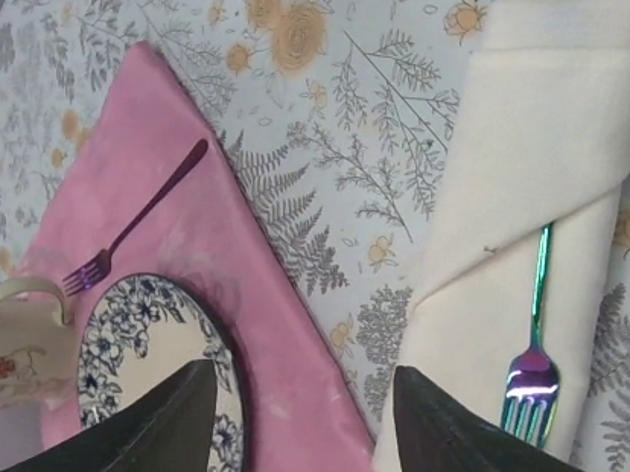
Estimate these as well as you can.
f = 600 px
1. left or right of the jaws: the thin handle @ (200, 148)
I'm going with left.
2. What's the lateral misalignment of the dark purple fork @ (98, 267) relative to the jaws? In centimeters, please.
My estimate is 19.1 centimeters left.
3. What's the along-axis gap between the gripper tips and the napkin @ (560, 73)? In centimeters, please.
Roughly 15.3 centimeters.
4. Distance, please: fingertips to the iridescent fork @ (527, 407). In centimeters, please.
16.9 centimeters from the fingertips.
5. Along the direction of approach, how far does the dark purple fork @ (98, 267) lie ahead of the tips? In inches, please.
That'd be 11.5 inches.
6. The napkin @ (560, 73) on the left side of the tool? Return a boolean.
False
